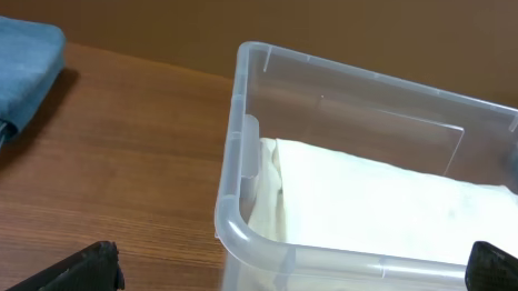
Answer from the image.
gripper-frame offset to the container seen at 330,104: right 1.5 inches, then down 3.1 inches, then forward 12.2 inches
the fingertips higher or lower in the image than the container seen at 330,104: lower
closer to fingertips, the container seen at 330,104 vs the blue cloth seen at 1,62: container
